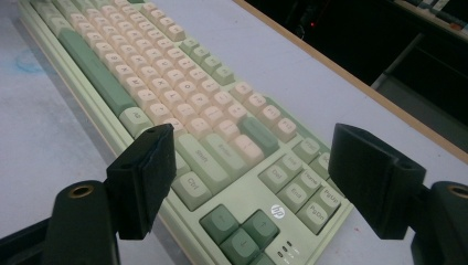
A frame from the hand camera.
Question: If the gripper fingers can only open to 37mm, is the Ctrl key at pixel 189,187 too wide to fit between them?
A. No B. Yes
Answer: A

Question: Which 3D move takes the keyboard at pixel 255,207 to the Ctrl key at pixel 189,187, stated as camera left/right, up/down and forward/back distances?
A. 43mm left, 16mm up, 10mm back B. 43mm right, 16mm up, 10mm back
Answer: A

